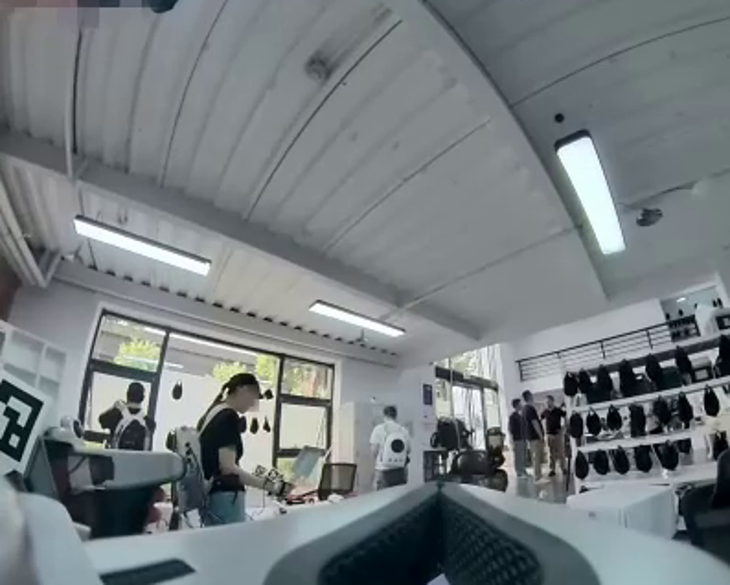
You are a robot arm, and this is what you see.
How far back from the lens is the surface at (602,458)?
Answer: 1.648 meters.
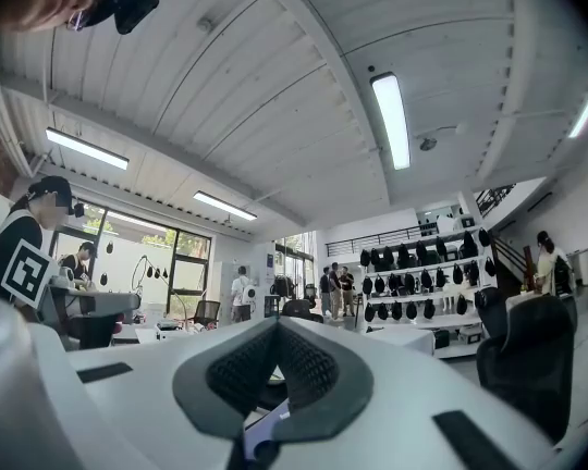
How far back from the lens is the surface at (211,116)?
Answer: 1.413 meters.
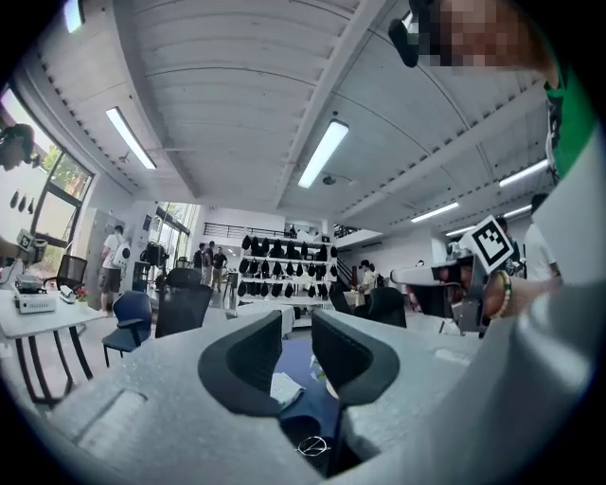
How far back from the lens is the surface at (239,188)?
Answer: 2.883 meters.
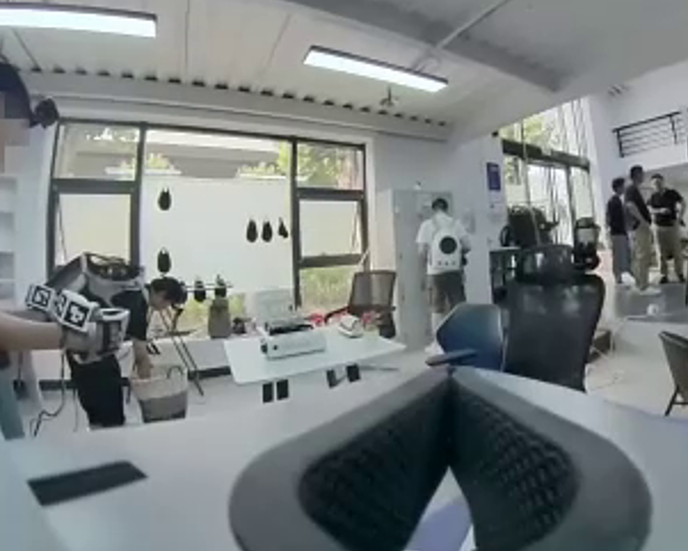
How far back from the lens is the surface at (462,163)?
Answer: 4.633 meters.
